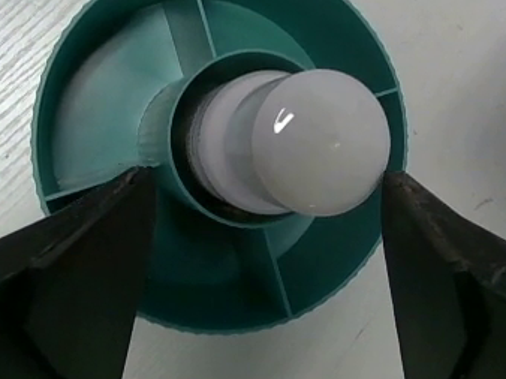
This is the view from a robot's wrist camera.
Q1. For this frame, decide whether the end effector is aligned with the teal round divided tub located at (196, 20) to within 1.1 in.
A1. no

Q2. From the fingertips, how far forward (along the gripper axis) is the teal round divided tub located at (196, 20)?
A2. 3.7 in

